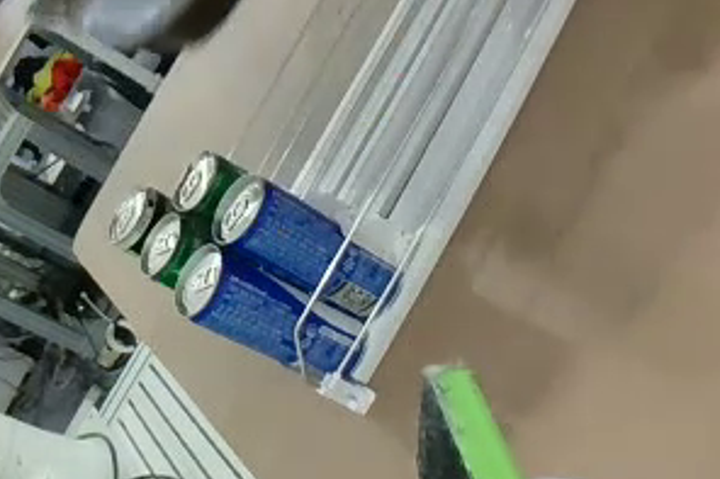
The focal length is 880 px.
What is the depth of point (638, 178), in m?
0.50
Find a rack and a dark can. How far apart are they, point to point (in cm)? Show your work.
Rack: pixel (402, 83), depth ≈ 74.1 cm
Dark can: pixel (207, 176), depth ≈ 63.7 cm
Gap in the image plane ≈ 17.9 cm
Depth gap = 74.1 − 63.7 = 10.4 cm
Total distance = √(gap in the image plane² + depth gap²) = √(17.9² + 10.4²) = 20.7 cm
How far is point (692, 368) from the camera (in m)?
0.41
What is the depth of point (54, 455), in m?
1.08
